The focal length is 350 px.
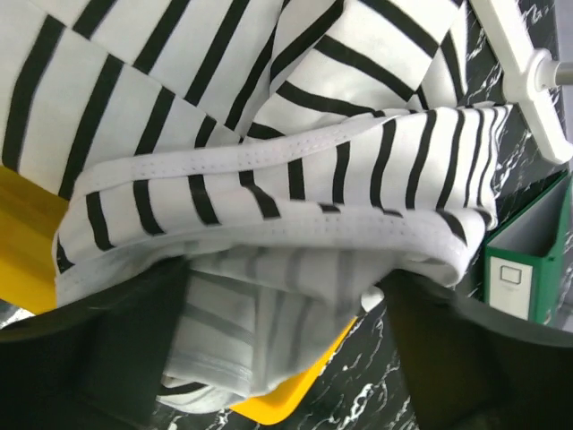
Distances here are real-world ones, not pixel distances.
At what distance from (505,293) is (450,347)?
0.454 metres

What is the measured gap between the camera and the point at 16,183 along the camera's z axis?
0.151 m

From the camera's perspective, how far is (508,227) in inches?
18.96

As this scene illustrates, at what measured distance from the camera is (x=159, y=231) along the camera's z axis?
0.111m

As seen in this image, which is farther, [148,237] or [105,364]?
[148,237]

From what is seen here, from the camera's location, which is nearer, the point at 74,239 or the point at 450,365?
the point at 450,365

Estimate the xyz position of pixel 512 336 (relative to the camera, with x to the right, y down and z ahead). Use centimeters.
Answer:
(4.5, 2.4, 6.9)

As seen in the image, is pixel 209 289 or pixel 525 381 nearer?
pixel 525 381

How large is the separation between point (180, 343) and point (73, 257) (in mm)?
52

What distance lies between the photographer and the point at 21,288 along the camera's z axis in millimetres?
124

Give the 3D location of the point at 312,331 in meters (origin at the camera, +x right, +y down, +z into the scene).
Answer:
(0.010, 0.044, 0.138)

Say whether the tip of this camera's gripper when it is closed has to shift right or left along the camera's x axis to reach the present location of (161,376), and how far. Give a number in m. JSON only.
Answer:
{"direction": "left", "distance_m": 0.043}

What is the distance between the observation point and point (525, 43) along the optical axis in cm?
36.7

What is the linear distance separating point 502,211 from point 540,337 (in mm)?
481

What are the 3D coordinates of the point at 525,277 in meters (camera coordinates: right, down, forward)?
(0.298, 0.074, 0.432)

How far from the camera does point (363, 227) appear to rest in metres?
0.109

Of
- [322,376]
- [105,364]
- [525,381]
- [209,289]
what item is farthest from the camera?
[322,376]

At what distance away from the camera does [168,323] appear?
130 mm

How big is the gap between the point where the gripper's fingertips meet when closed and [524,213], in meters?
0.492

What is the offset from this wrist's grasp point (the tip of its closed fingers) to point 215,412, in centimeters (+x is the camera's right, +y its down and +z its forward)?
(-5.4, 13.0, 11.7)

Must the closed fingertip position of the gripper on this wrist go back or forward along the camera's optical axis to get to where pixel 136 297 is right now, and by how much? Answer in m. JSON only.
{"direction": "back", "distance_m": 0.050}

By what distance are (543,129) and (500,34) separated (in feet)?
0.579

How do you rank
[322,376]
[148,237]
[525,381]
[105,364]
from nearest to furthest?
1. [525,381]
2. [105,364]
3. [148,237]
4. [322,376]

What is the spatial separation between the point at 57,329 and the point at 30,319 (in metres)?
0.013

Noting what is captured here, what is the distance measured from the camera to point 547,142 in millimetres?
478

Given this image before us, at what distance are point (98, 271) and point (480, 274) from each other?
1.636ft

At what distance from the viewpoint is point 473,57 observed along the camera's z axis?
35.9cm
